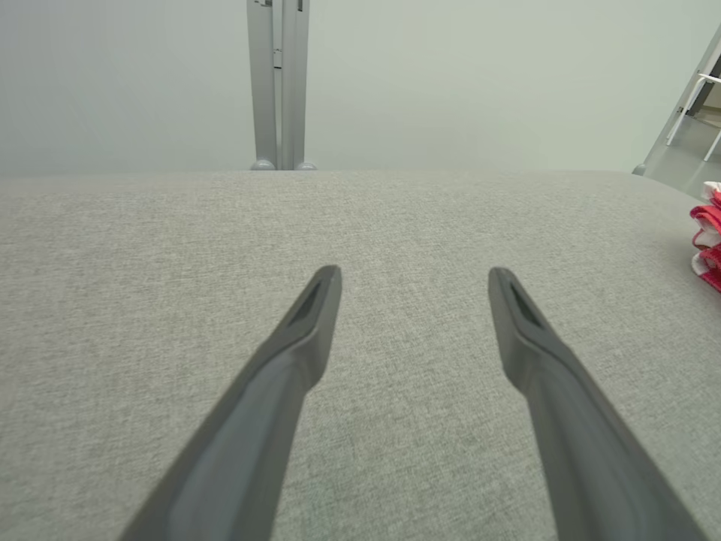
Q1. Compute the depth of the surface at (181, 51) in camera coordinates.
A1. approx. 506 mm

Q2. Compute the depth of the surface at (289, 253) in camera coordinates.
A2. approx. 228 mm

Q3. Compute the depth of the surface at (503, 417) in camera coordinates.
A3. approx. 155 mm

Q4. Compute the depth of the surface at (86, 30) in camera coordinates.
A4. approx. 464 mm

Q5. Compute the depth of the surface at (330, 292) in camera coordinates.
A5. approx. 97 mm

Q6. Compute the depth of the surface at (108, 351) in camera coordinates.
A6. approx. 164 mm

